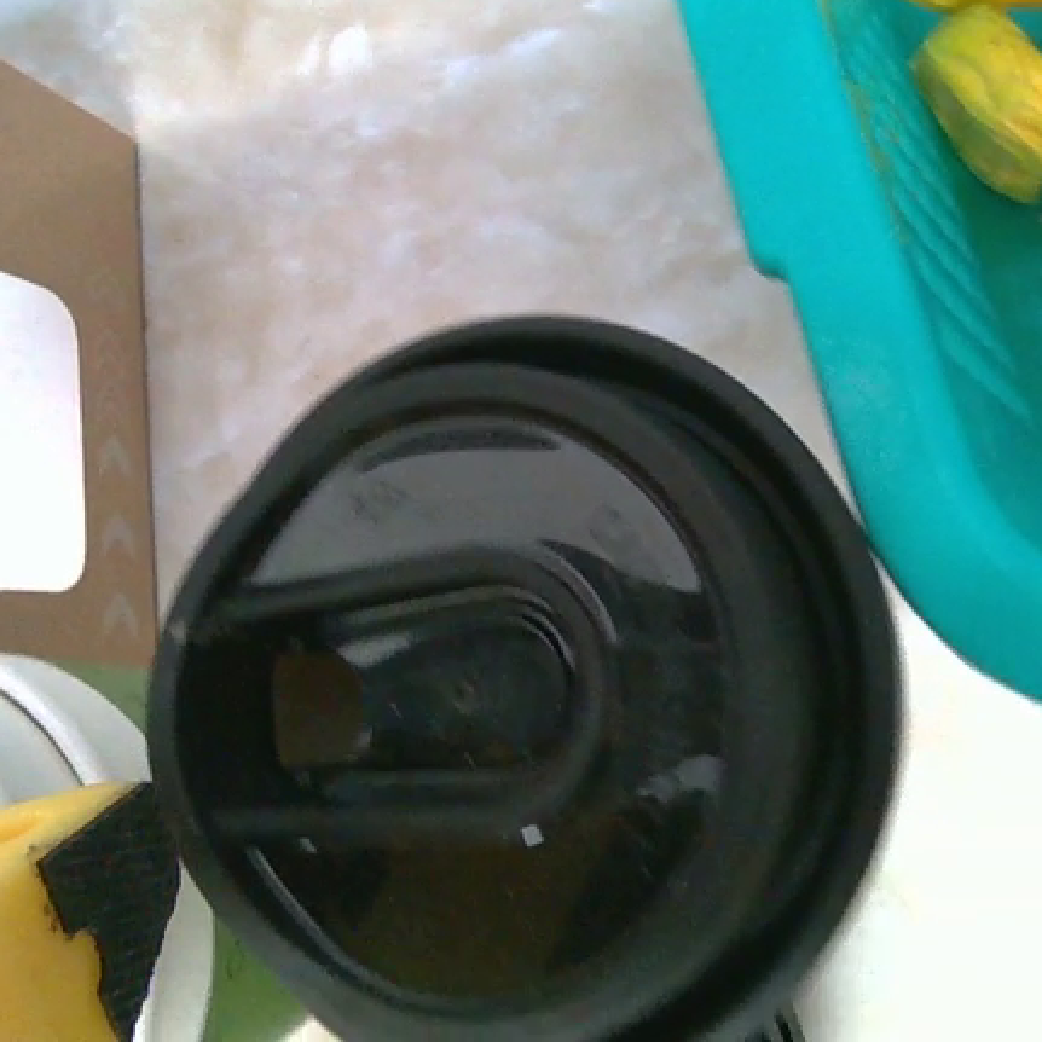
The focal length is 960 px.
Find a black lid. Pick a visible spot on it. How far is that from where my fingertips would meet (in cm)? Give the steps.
Where the fingertips would meet: pixel (635, 831), depth ≈ 9.3 cm
Black lid: pixel (496, 745), depth ≈ 9.8 cm
Forward = object depth - fingertip depth = 9.8 - 9.3 = 0.5 cm
Right of the fingertips ≈ -1.4 cm
Down from the fingertips ≈ -0.7 cm
Straight-line distance = sqrt(forward^2 + right^2 + down^2) = sqrt(0.5^2 + (-1.4)^2 + (-0.7)^2) = 1.6 cm
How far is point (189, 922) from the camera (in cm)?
13.0
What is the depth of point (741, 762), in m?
0.090
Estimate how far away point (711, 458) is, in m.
0.098
